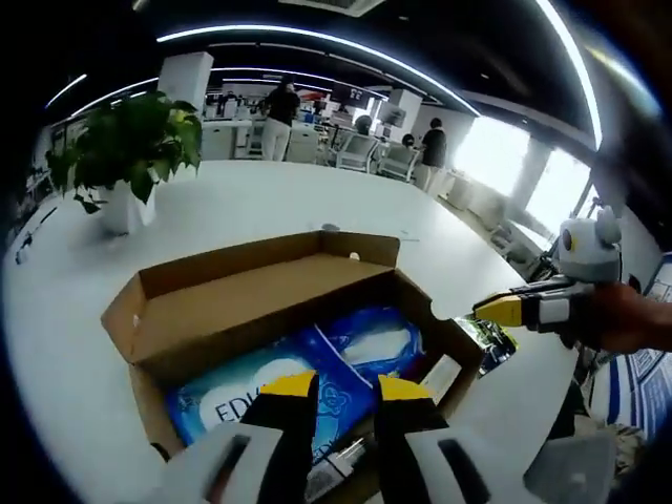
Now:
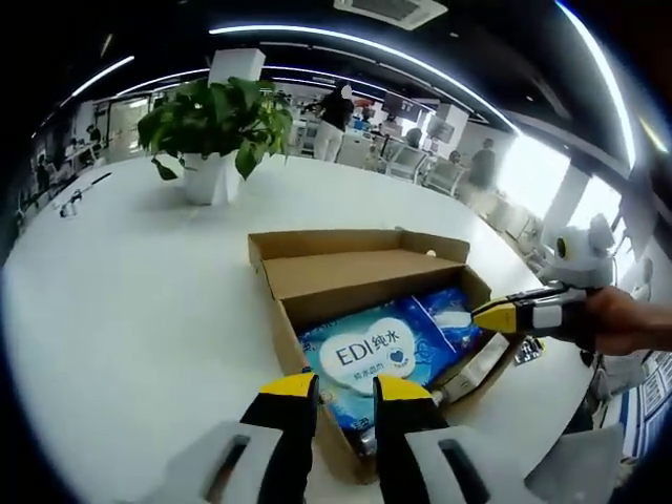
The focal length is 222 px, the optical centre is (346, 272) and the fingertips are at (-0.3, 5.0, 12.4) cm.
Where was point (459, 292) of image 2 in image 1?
[389, 306]
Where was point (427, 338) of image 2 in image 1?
[335, 380]
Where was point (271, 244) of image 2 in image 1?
[160, 278]
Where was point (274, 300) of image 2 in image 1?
[128, 364]
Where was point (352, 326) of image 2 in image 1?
[236, 373]
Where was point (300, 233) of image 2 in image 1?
[198, 257]
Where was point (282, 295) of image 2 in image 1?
[138, 356]
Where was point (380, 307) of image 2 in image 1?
[275, 344]
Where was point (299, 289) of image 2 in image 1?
[167, 340]
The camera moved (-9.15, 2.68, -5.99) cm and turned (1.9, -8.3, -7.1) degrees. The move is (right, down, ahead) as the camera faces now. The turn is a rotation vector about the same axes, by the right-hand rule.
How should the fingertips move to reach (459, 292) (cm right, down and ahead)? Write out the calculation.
In image 1: (389, 306)
Lens distortion: too large to triangulate
Depth ≈ 30.8 cm
Right of the camera ≈ 17.4 cm
Down from the camera ≈ 3.0 cm
Offset = (right, down, depth) - fingertips = (17.4, 3.0, 30.8) - (-0.3, 5.0, 12.4) = (17.7, -2.0, 18.4) cm
Between the fingers? no
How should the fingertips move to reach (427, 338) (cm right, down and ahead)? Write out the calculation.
In image 1: (335, 380)
Lens distortion: too large to triangulate
Depth ≈ 24.2 cm
Right of the camera ≈ 9.7 cm
Down from the camera ≈ 7.8 cm
Offset = (right, down, depth) - fingertips = (9.7, 7.8, 24.2) - (-0.3, 5.0, 12.4) = (10.0, 2.8, 11.8) cm
Between the fingers? no
